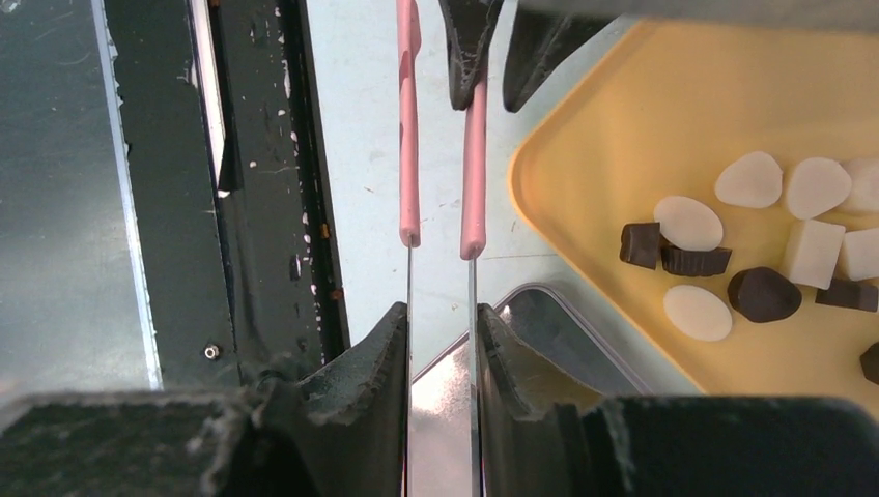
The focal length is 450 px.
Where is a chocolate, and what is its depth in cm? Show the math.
Location: (764, 295)
Edge pixels: (736, 275), (789, 315)
Apparent size = sqrt((789 - 736)**2 + (315 - 275)**2) = 66 px
True size ~ 3.5 cm
Depth = focal length * true size / apparent size = 450 * 3.5 / 66 = 23.9 cm
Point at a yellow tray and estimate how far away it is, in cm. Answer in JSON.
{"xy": [700, 93], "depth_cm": 26.2}
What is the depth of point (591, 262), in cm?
27.3
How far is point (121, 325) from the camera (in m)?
0.308
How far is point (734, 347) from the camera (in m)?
0.268
